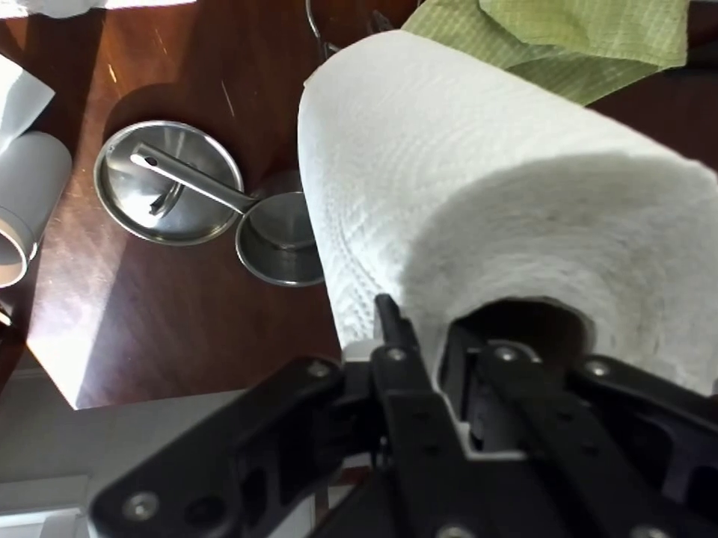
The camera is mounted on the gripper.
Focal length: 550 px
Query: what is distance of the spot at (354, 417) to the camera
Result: 12.2 cm
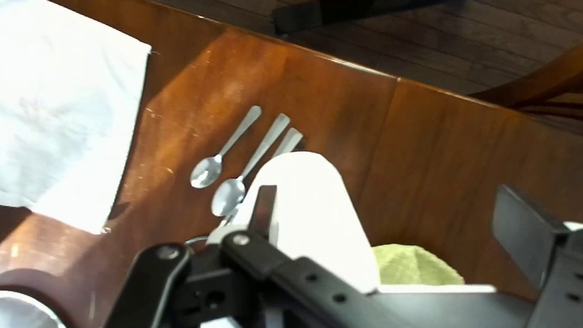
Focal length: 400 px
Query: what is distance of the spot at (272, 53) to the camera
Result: 50.1 cm
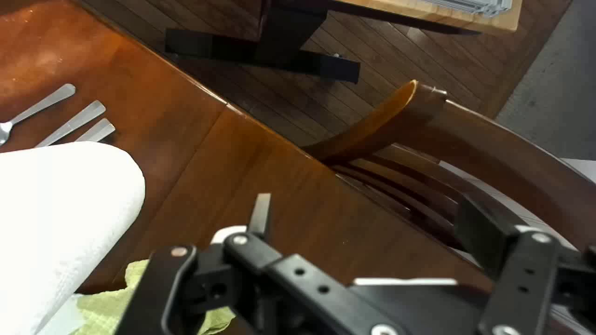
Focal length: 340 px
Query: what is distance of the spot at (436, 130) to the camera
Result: 32.4 cm
